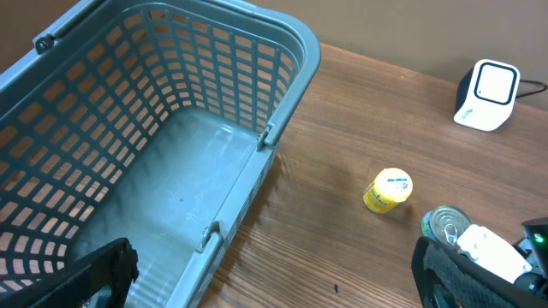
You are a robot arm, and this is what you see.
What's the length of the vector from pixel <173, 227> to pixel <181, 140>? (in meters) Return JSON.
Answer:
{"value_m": 0.167}
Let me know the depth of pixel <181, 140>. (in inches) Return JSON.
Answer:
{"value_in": 21.3}
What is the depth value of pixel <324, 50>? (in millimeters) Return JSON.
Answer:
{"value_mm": 709}
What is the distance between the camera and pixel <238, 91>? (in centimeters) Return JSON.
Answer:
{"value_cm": 47.1}
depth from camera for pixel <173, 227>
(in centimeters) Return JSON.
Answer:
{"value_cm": 46.8}
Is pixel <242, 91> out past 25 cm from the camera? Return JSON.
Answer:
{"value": true}
